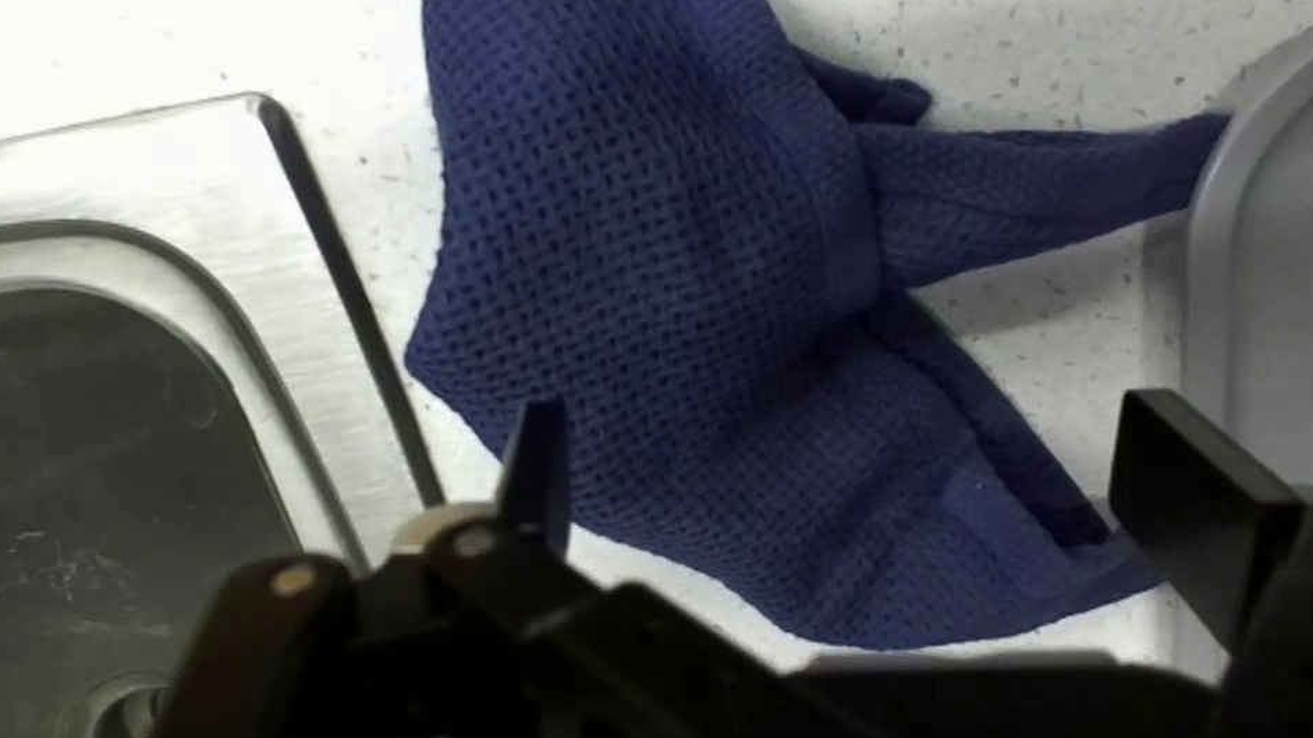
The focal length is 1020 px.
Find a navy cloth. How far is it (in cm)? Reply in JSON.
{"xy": [706, 202], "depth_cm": 22.8}
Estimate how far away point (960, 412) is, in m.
0.30
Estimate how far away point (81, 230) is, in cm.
27.8
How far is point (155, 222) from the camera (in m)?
0.28
